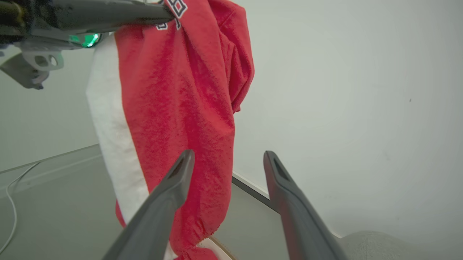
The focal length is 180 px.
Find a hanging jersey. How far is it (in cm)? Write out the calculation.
Location: (181, 108)
Opposite edges: (90, 109), (234, 137)
Apparent span = √((234 - 90)² + (137 - 109)²) = 147 px
Actual span ≈ 10.1 cm
Depth = focal length × actual span / apparent span = 180 × 10.1 / 147 = 12.4 cm
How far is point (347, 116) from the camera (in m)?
0.544
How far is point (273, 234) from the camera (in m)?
0.728
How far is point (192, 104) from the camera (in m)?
0.126
